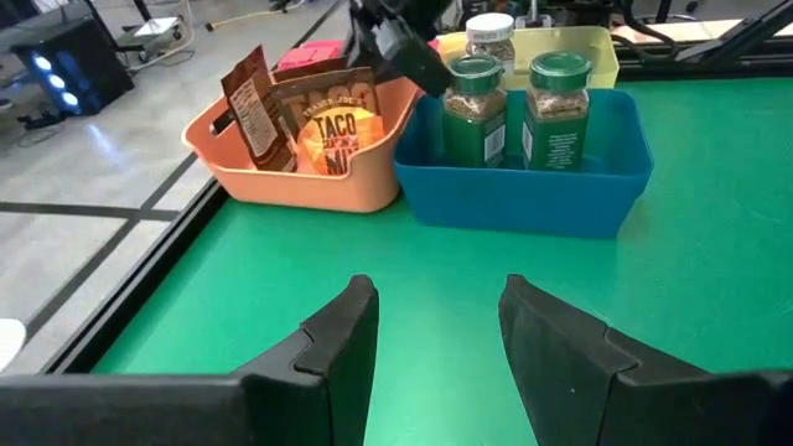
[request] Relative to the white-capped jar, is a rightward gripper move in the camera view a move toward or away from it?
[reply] toward
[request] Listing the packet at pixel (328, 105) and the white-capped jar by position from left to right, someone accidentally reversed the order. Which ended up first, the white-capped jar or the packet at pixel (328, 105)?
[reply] the white-capped jar
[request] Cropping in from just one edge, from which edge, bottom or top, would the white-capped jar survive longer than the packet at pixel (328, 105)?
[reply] bottom
